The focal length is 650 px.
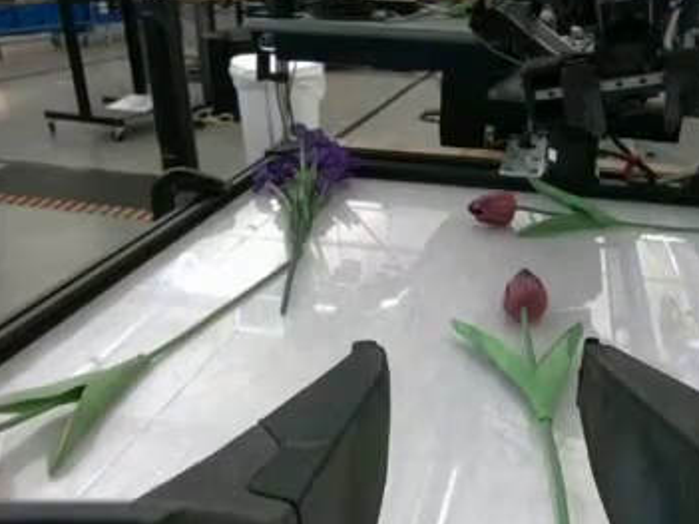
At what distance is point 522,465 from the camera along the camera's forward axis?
338 millimetres

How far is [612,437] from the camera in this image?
8.7 cm

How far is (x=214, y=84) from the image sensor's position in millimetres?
4745

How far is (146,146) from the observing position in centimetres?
402.1

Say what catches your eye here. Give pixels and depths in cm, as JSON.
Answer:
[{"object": "dark red tulip", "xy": [528, 297], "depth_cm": 46.1}, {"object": "purple sprig", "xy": [301, 162], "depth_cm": 73.9}]

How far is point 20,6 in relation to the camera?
555.6 cm

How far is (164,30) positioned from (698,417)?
263.5 centimetres

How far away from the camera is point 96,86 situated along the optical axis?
16.207 ft

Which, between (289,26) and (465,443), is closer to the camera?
(465,443)

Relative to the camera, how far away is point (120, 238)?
2840 millimetres

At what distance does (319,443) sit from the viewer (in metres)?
0.07

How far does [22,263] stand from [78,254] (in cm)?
19.5

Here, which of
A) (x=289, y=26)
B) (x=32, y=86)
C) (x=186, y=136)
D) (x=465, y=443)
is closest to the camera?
(x=465, y=443)

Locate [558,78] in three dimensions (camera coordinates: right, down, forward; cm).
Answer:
(18.5, -16.2, 55.0)

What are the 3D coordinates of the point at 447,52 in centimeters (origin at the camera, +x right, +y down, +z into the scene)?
(15.3, -32.5, 98.9)

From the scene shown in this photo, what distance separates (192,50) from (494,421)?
5.07 metres

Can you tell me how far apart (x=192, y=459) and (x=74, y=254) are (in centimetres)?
255.8

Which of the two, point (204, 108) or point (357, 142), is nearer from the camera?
point (357, 142)
